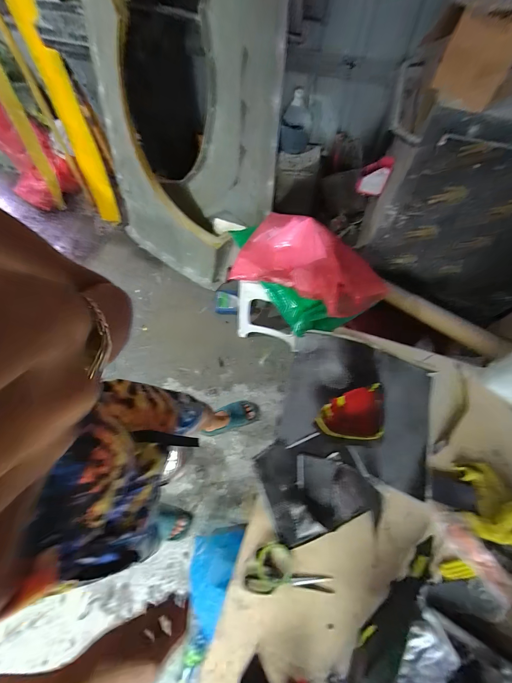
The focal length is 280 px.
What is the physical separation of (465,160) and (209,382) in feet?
4.174

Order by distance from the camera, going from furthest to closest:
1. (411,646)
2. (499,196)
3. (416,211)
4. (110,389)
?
(416,211)
(499,196)
(411,646)
(110,389)

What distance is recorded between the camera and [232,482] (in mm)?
1180

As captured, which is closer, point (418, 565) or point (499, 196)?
point (418, 565)

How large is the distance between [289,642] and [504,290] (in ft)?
4.850

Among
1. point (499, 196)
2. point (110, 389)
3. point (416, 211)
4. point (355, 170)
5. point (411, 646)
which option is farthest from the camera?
point (355, 170)

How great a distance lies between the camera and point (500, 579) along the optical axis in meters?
0.692

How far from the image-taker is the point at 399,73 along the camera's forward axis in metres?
1.128

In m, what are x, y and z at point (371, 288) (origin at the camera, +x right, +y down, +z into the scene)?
(0.411, -0.186, 0.979)

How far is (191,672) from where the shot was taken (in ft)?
3.045

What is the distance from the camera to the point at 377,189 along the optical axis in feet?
4.002

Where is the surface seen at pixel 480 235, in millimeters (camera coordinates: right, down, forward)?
(854, -403, 1050)

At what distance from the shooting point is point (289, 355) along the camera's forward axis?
4.615ft

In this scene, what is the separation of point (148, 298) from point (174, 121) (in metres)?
0.865

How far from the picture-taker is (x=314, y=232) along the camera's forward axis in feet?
3.307

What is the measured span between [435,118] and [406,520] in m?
1.153

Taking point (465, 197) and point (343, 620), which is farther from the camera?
point (465, 197)

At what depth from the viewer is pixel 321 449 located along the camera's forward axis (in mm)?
854

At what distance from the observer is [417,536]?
75.4 cm

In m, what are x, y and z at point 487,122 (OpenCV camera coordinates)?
(0.634, -0.598, 0.756)

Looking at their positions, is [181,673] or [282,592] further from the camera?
[181,673]

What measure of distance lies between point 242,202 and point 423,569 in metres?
1.435

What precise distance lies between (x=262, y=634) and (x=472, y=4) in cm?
163.9
